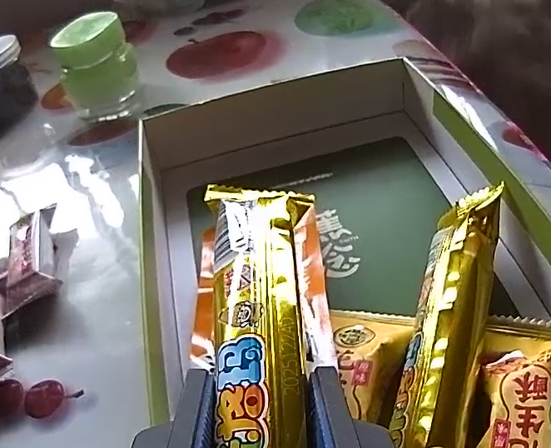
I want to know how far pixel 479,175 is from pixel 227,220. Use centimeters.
12.7 centimeters
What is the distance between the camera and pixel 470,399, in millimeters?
141 millimeters
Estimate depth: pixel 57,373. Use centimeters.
19.6 centimeters
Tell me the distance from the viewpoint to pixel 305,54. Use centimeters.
36.4 centimeters
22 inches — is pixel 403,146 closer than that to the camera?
yes
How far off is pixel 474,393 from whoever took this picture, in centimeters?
14.5 centimeters
